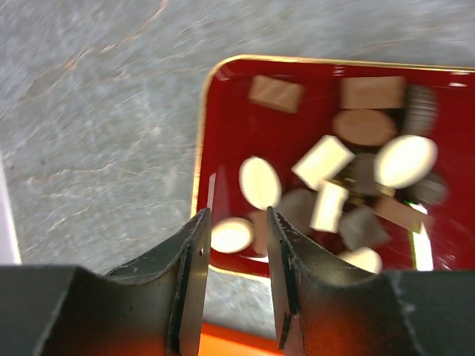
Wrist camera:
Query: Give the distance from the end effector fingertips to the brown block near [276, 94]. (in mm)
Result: 105
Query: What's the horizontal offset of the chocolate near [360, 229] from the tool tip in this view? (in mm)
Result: 86 right
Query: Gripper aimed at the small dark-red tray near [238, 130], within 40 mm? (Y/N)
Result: Y
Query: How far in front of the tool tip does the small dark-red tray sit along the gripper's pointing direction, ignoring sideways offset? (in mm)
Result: 100
